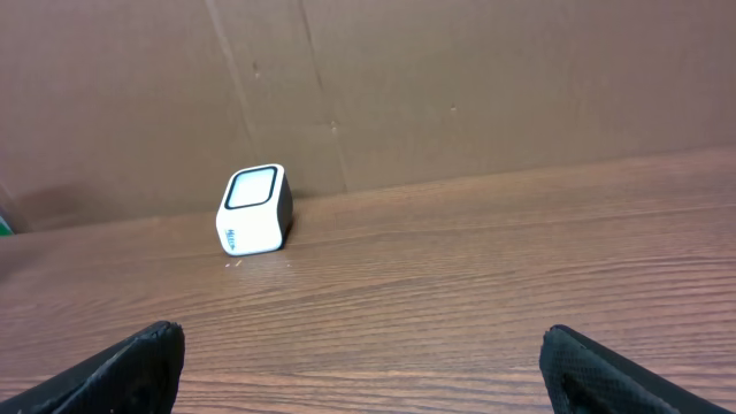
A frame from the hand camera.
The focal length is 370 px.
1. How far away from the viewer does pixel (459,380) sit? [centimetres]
28.3
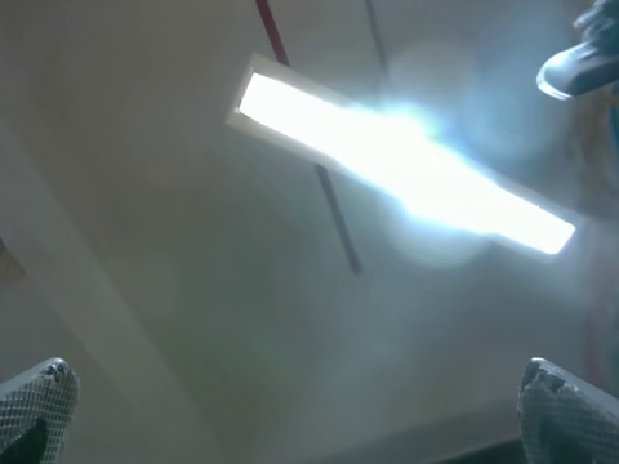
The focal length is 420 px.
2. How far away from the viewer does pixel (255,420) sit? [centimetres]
210.7
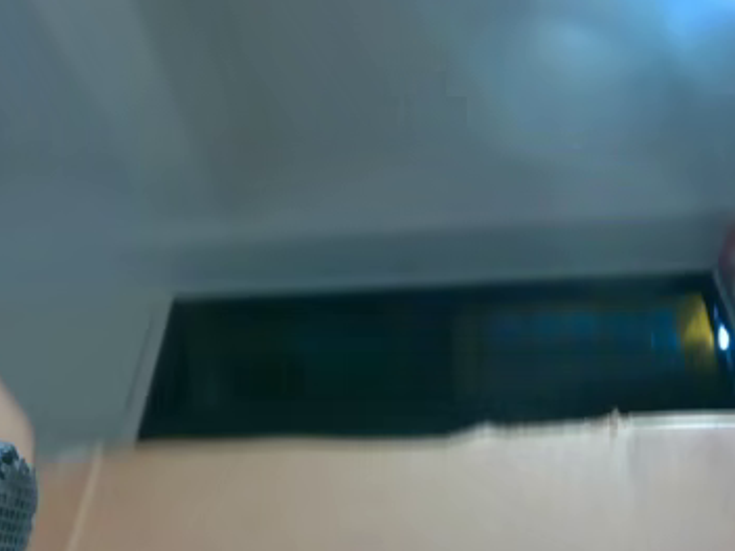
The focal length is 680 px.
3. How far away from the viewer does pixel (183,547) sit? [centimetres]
78.0
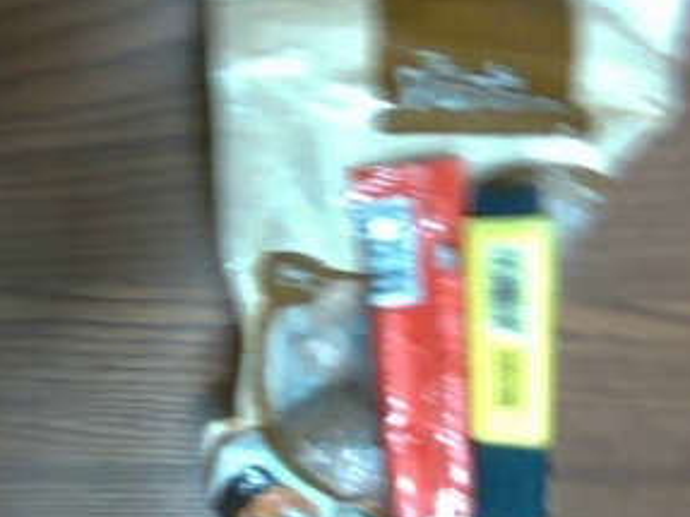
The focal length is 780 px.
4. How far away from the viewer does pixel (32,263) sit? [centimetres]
25.8
